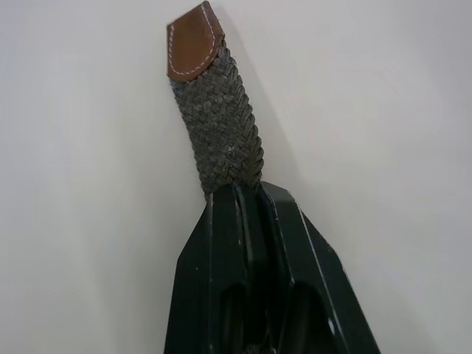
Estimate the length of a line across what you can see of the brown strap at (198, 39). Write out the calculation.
Physical size: about 2.2 cm
Opposite edges: (167, 60), (219, 26)
Apparent size = sqrt((219 - 167)^2 + (60 - 26)^2) = 62 px
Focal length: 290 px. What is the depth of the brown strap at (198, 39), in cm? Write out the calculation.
Distance from the camera = focal length * physical size / apparent size = 290 * 2.2 / 62 = 10.3 cm
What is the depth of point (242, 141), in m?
0.091
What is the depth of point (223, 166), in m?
0.092
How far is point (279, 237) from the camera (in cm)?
6.4
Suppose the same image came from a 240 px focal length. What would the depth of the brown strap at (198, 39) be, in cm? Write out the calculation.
Distance from the camera = focal length * physical size / apparent size = 240 * 2.2 / 62 = 8.5 cm
